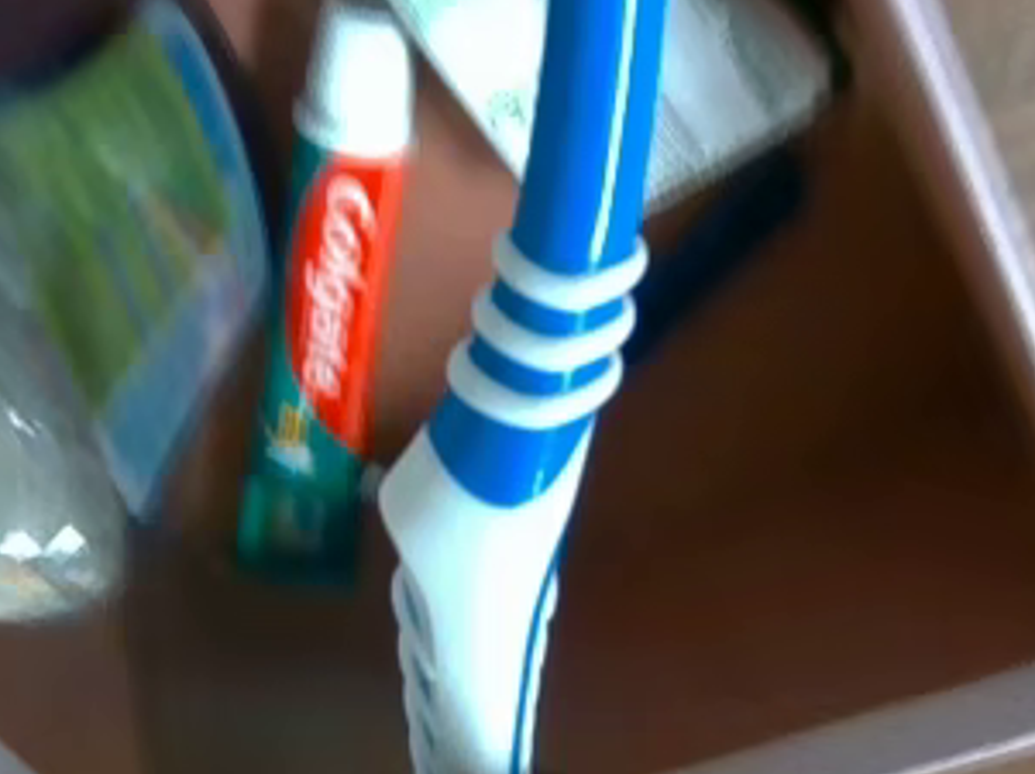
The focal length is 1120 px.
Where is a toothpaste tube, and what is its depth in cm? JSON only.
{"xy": [355, 111], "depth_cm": 19.5}
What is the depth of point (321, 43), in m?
0.191
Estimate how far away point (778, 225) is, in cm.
21.8
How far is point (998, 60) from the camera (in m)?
0.198
